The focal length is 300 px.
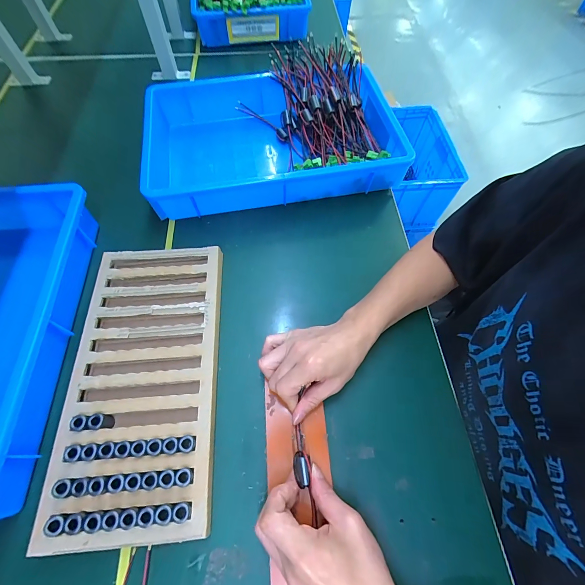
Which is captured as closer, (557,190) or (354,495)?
(557,190)

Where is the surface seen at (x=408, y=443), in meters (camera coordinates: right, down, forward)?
(0.143, 0.187, 0.372)

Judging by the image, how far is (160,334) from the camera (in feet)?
1.325

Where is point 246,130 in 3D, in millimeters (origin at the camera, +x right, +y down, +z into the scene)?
(-92, -327, 608)

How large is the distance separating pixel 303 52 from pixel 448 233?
1.356ft

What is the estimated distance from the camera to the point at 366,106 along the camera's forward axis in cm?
57.2

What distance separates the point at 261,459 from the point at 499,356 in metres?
0.281

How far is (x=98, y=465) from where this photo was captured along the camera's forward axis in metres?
0.327

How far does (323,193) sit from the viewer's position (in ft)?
1.695

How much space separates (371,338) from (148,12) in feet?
2.300

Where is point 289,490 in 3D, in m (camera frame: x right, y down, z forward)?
(-0.003, 0.188, 0.285)

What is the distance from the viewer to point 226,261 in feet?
1.562

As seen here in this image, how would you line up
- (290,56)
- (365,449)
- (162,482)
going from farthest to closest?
(290,56) → (365,449) → (162,482)

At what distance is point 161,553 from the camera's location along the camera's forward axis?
1.013 feet

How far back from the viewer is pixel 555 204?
10.04 inches

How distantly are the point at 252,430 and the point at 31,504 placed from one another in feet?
0.831

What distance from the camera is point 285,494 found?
0.924 ft

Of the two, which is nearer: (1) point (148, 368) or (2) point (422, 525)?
(2) point (422, 525)

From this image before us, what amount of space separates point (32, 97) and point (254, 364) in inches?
30.31

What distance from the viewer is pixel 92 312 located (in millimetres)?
409

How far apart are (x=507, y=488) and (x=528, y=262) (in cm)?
21.1

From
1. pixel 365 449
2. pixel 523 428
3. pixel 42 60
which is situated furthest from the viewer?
pixel 42 60
